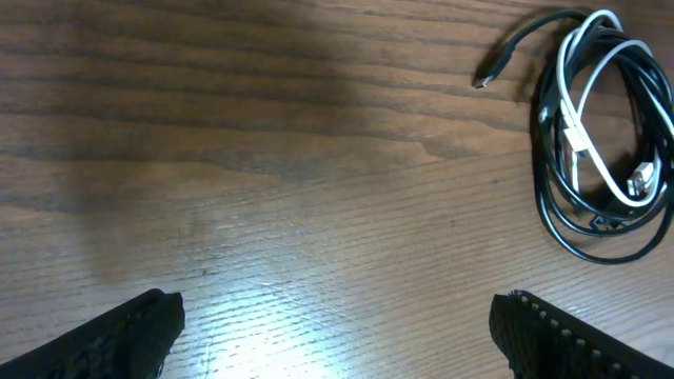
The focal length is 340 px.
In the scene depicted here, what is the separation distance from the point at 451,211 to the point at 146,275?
15.4cm

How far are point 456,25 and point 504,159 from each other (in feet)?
0.269

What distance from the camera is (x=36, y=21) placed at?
0.122 m

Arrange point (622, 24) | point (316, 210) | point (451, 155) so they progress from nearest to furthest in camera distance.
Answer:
point (316, 210)
point (451, 155)
point (622, 24)

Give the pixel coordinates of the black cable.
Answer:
[558, 215]

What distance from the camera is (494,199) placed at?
20.4cm

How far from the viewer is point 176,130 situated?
0.140 meters

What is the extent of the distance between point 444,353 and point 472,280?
0.045 m

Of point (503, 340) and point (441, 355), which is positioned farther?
point (441, 355)

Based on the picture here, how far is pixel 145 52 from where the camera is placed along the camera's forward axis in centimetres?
13.4

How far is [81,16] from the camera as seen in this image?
0.126 meters

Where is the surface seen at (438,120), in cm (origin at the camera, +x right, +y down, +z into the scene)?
(5.4, -3.8, 18.6)

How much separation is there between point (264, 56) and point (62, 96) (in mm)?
78

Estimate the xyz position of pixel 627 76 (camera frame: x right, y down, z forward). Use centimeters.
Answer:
(20.1, -7.9, 23.6)

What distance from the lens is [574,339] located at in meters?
0.069

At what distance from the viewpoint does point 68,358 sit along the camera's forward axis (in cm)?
6.0

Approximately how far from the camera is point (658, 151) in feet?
0.786

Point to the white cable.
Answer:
(578, 126)

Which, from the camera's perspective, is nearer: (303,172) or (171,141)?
(171,141)
